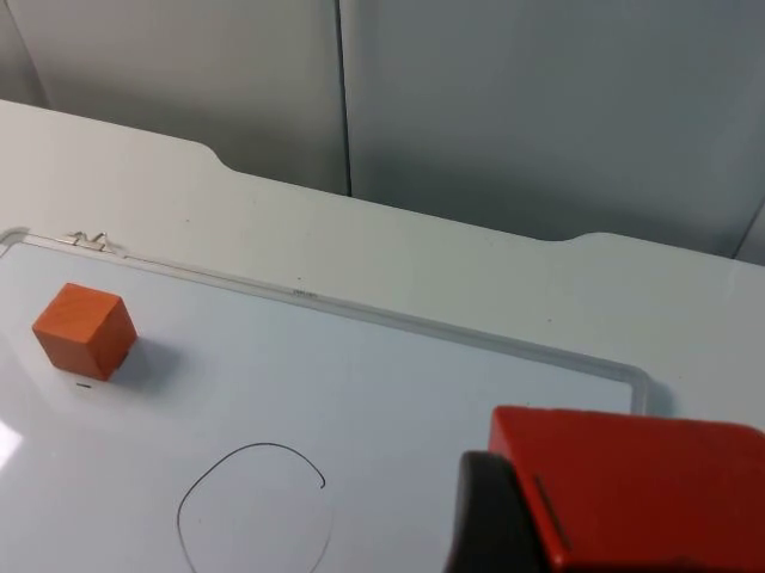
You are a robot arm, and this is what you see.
> Give me the width of the orange cube at (83, 331), please. Roughly is fine. Tell me briefly.
Width-wise, the orange cube at (83, 331) comes in at 3 inches.
> How far from the camera would you say the red cube at (632, 476) is? Roughly is fine. Tell me briefly.
The distance between the lens and the red cube at (632, 476) is 4 inches.
> If you stretched a string from the circle at (254, 507) straight to the orange cube at (83, 331), how long would it be? Roughly is fine. Tell me briefly.
The estimated distance from the orange cube at (83, 331) to the circle at (254, 507) is 7 inches.
